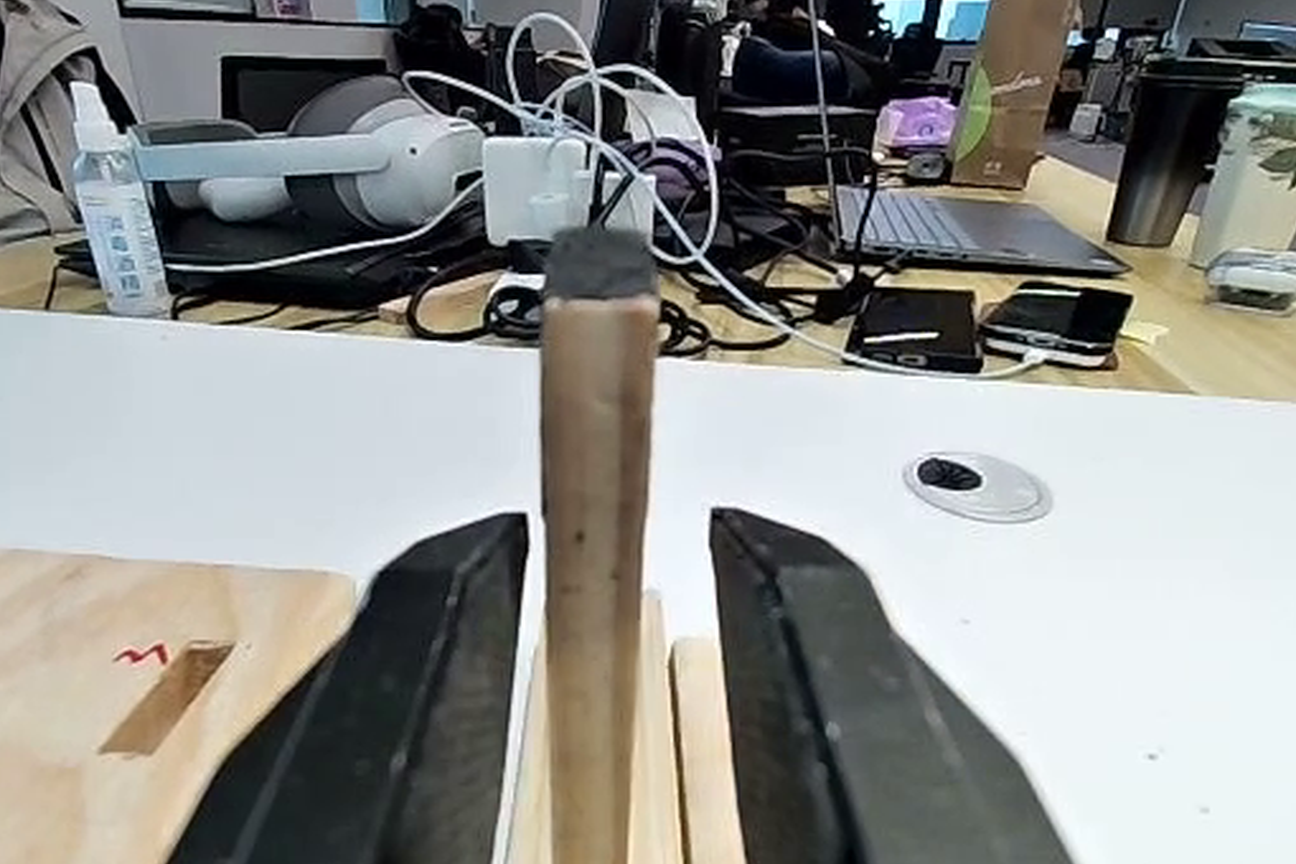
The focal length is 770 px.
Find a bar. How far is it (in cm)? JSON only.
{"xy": [598, 374], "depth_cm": 7.9}
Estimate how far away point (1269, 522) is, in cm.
30.8
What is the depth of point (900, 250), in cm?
70.7
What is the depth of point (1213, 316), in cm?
57.4
